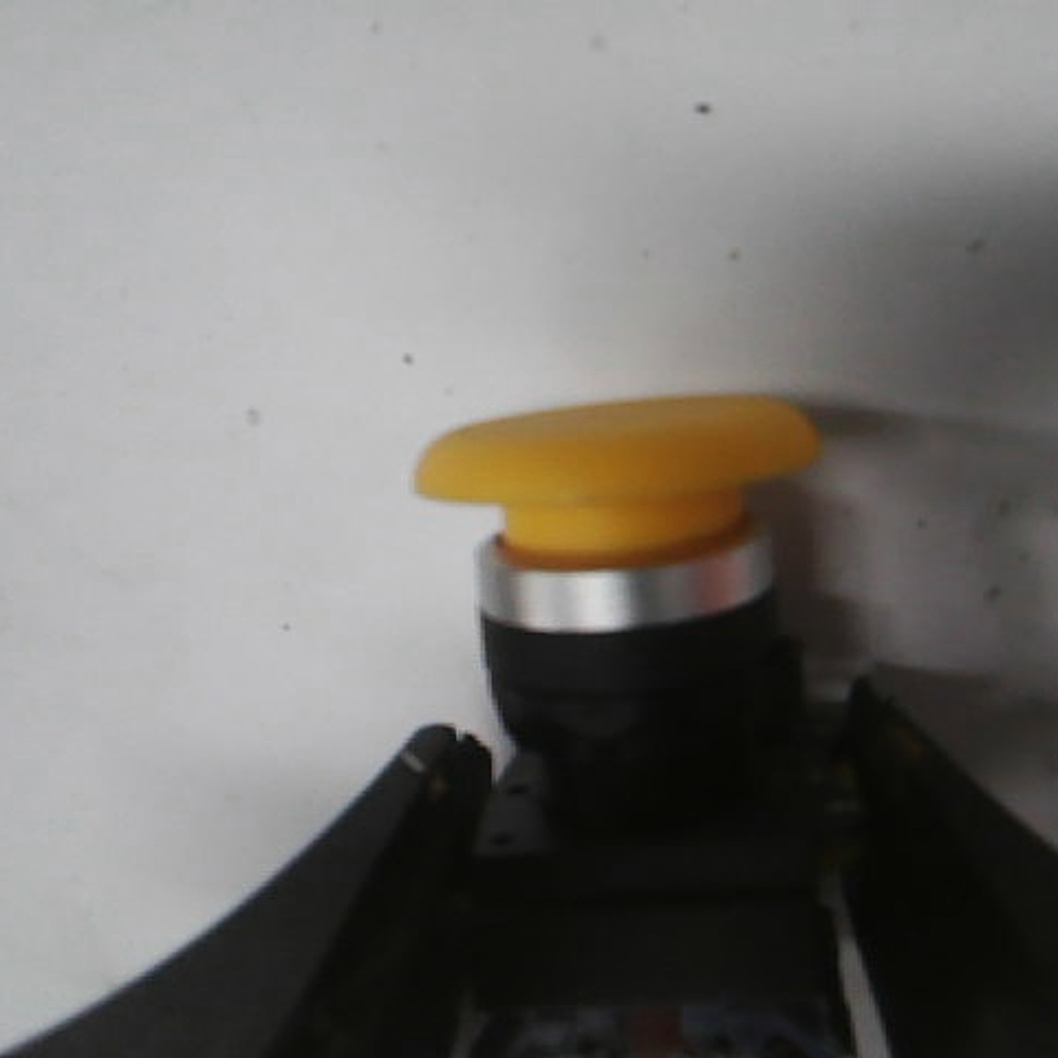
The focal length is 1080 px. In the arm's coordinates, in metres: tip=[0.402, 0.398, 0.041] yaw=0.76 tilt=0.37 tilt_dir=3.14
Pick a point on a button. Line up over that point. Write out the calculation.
Button: pixel (622, 578)
Going straight down, the gripper lands at: (668, 801)
Gap right in the image ≈ 0.003 m
Gap up in the image ≈ 0.028 m
Image right, in the arm's axes = (cos(yaw), sin(yaw)) = (cos(0.76), sin(0.76)) = (0.725, 0.689)
Image up, in the arm's axes = (-sin(yaw), cos(yaw)) = (-0.689, 0.725)
Move = gap right × image right + gap up × image up = 0.003 × (0.725, 0.689) + 0.028 × (-0.689, 0.725) = (-0.017, 0.022) m
Goal = tip + move = (0.402, 0.398) + (-0.017, 0.022) = (0.385, 0.420) m
Length of the move = √((-0.017)² + 0.022²) = 0.028 m
Lined up before the move (within 0.02 m)? 0.028 ≥ 0.02, so no
